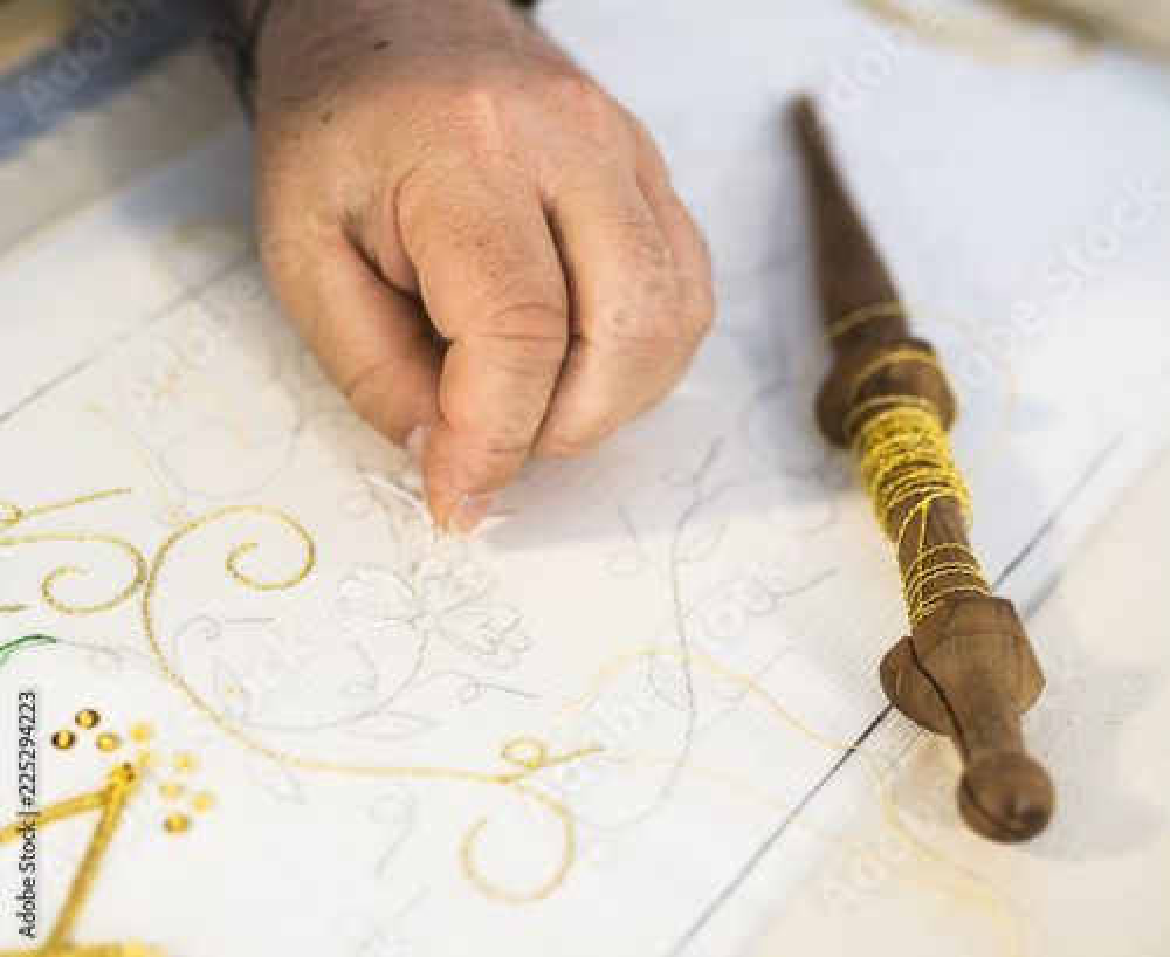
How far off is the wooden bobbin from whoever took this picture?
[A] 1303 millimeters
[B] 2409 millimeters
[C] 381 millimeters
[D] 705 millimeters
C
